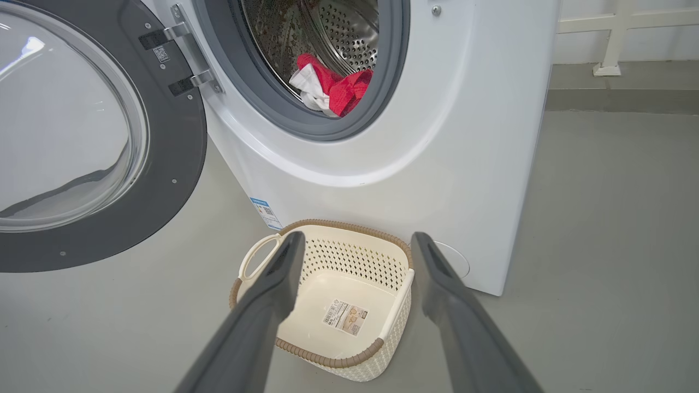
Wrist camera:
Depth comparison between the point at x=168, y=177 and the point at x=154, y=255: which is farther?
point at x=154, y=255

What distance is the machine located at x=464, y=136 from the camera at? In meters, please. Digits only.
0.290

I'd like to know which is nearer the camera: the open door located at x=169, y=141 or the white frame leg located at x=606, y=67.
open door

